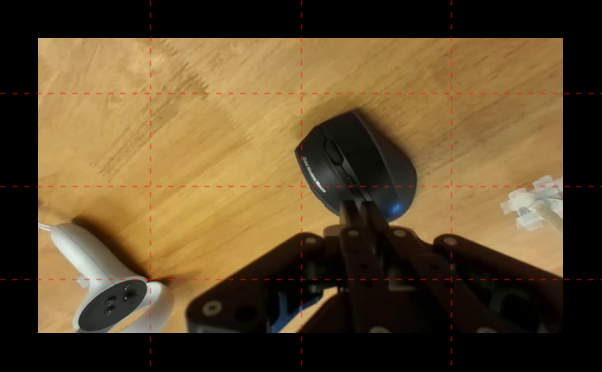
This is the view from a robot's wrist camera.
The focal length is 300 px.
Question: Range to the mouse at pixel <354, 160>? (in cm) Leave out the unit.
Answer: 19.7

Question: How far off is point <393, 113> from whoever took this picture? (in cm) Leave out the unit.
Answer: 21.7

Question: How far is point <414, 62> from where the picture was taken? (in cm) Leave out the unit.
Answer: 19.8

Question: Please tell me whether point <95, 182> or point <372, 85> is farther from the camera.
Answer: point <95, 182>

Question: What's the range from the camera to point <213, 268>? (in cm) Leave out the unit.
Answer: 31.8

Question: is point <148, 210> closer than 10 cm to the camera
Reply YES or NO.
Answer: NO

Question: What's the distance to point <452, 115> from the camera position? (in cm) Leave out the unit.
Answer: 21.4

